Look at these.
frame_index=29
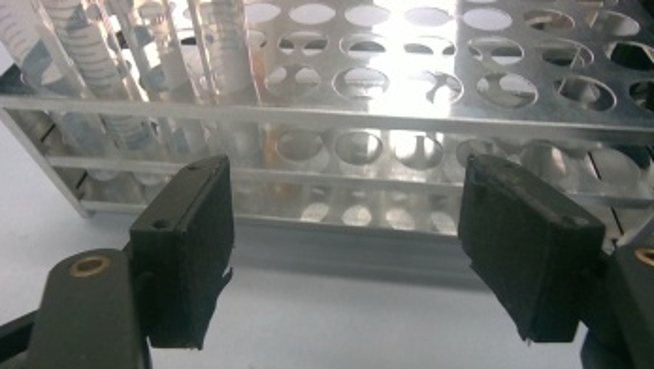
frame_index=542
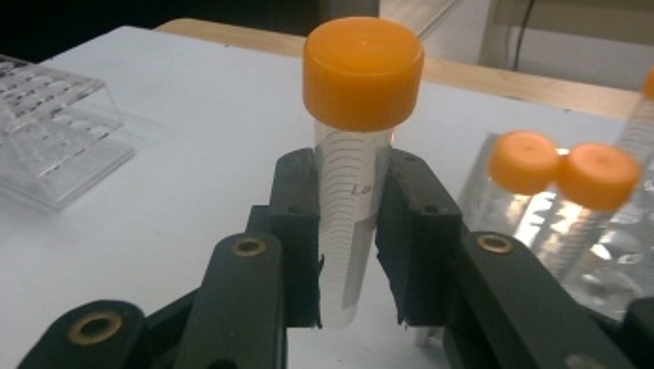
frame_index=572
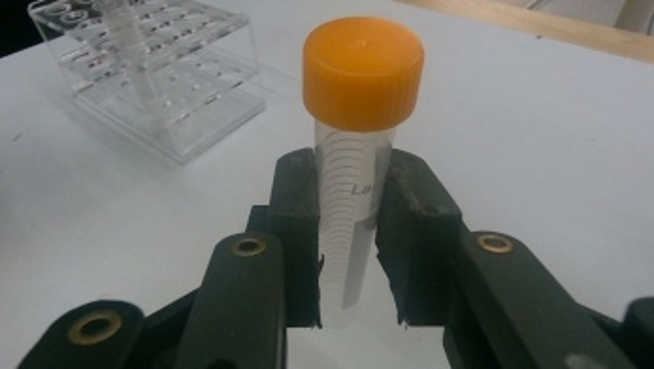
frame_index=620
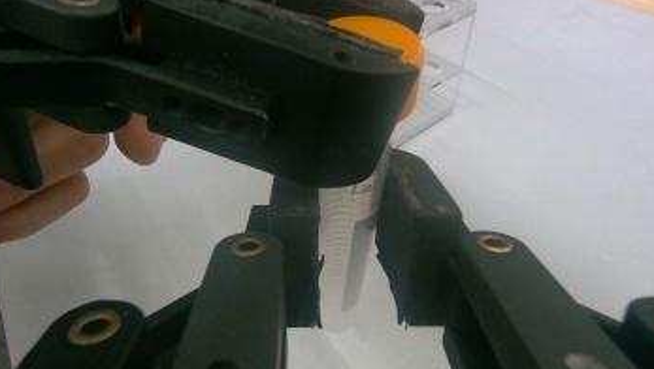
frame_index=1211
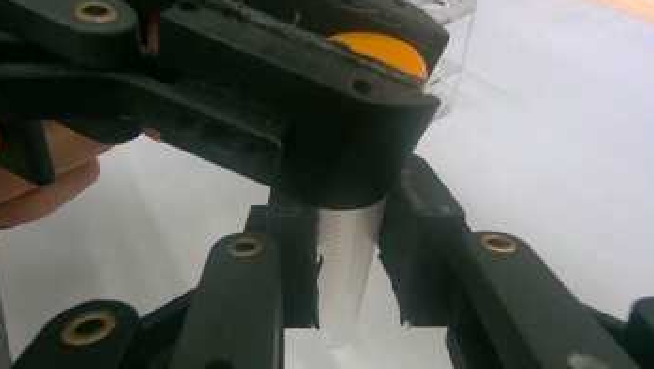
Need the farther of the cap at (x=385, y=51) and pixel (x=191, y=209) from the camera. Pixel (x=191, y=209).
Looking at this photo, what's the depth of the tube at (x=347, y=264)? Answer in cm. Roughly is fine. 9 cm.
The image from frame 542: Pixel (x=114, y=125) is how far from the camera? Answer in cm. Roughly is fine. 34 cm.
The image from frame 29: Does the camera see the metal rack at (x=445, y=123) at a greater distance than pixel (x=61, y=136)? No.
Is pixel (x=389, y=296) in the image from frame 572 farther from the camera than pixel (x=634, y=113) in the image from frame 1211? No.
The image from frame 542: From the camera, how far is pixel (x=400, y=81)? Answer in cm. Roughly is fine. 6 cm.
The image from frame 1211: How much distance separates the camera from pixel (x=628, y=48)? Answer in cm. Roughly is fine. 32 cm.
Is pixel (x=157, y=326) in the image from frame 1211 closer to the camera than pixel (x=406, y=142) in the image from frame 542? Yes.
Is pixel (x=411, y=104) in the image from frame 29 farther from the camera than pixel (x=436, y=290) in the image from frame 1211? Yes.
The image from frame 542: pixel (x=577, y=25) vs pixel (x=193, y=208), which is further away Pixel (x=577, y=25).
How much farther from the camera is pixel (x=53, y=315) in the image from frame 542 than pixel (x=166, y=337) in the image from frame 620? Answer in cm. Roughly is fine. 17 cm.
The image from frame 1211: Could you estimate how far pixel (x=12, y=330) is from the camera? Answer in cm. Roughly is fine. 18 cm.
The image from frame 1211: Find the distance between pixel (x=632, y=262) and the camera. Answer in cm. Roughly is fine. 19 cm.
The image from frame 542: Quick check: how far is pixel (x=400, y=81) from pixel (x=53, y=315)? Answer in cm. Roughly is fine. 27 cm.
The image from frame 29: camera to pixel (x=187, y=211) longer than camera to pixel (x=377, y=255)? No.
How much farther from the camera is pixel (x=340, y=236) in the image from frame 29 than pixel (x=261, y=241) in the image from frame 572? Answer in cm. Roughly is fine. 12 cm.
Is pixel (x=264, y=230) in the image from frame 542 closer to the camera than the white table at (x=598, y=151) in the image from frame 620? Yes.
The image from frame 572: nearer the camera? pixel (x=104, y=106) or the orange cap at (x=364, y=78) The orange cap at (x=364, y=78).
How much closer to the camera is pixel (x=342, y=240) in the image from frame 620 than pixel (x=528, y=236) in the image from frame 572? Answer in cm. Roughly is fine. 12 cm.
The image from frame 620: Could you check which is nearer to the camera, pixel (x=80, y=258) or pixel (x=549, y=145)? Pixel (x=80, y=258).
